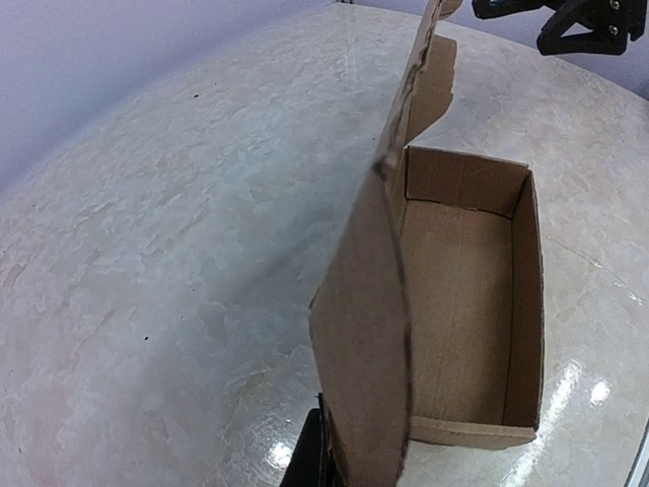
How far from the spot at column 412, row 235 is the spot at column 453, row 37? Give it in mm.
454 millimetres
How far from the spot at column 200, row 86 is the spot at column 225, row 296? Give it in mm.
359 millimetres
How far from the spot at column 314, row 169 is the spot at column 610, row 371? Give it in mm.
287 millimetres
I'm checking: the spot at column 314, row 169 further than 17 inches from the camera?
no
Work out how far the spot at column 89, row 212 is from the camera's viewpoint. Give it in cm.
32.0 centimetres
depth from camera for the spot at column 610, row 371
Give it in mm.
174 millimetres
